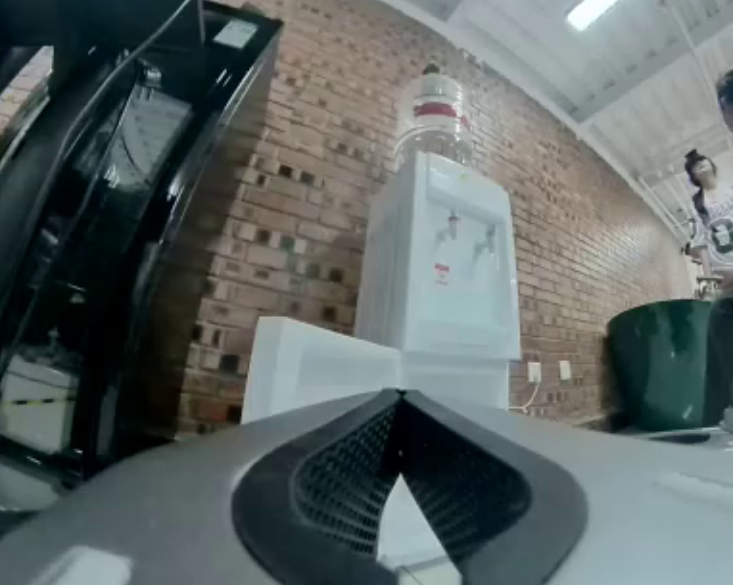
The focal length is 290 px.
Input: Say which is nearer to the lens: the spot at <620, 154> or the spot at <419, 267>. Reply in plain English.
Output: Looking at the spot at <620, 154> and the spot at <419, 267>, what sits nearer the lens is the spot at <419, 267>.
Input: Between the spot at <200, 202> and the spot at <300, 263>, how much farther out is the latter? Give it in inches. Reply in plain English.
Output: Depth-wise, the spot at <300, 263> exceeds the spot at <200, 202> by 14.9 inches.
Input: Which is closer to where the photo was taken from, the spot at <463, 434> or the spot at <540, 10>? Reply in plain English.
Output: Between the spot at <463, 434> and the spot at <540, 10>, the one more in the foreground is the spot at <463, 434>.
